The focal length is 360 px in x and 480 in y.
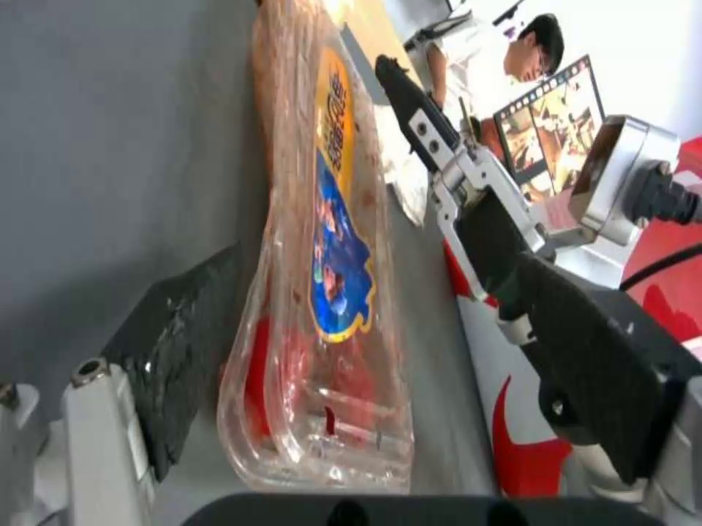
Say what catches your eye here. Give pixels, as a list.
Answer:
- clamshell tray [321,278]

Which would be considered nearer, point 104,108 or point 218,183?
point 104,108

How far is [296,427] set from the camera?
112 millimetres

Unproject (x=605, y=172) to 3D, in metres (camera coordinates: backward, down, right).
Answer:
(-0.169, -0.033, 0.121)

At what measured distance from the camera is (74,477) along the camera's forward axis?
0.058 meters

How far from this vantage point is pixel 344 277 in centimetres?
15.4

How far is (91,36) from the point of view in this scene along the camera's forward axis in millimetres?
129

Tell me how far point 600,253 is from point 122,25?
23.2 cm

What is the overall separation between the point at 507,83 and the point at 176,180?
2.021 meters

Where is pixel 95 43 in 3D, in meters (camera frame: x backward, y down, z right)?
(-0.129, -0.061, -0.093)

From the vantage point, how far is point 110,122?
0.126 m

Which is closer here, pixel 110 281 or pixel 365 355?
pixel 110 281

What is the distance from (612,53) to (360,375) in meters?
4.069

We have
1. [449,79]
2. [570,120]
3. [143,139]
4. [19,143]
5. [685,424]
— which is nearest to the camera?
[685,424]

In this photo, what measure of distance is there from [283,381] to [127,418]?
0.049 meters

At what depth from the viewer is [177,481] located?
0.111 meters

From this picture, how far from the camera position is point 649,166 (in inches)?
6.33

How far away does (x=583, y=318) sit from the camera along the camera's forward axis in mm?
93
